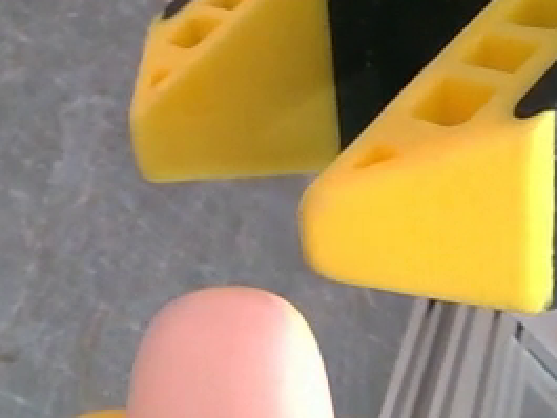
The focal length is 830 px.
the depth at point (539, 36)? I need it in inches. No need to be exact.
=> 5 inches
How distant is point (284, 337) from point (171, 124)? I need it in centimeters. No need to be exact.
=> 9 centimeters
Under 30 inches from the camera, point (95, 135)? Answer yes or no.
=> yes
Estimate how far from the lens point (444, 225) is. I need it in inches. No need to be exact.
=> 5 inches
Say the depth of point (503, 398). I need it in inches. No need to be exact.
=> 29 inches
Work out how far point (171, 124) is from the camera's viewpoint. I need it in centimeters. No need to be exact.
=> 16 centimeters
